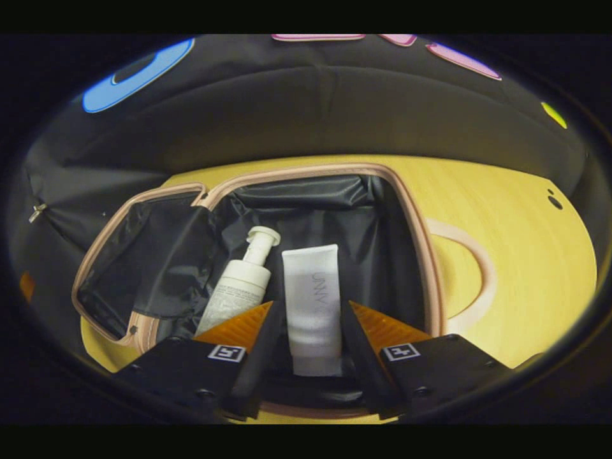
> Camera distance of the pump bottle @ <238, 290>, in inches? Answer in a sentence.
In this image, the depth of the pump bottle @ <238, 290> is roughly 5.6 inches.
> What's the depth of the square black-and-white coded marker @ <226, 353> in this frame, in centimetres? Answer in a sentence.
In camera coordinates, the square black-and-white coded marker @ <226, 353> has a depth of 6.0 centimetres.
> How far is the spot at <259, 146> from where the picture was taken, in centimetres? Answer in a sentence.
Along the camera's viewing axis, the spot at <259, 146> is 34.8 centimetres out.
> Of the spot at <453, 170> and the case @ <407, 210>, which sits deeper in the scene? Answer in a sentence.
Checking the spot at <453, 170> against the case @ <407, 210>, the farther from the camera turns out to be the spot at <453, 170>.
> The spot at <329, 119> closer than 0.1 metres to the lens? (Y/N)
N
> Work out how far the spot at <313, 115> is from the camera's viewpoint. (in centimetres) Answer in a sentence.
From the viewpoint of this photo, the spot at <313, 115> is 26.6 centimetres away.
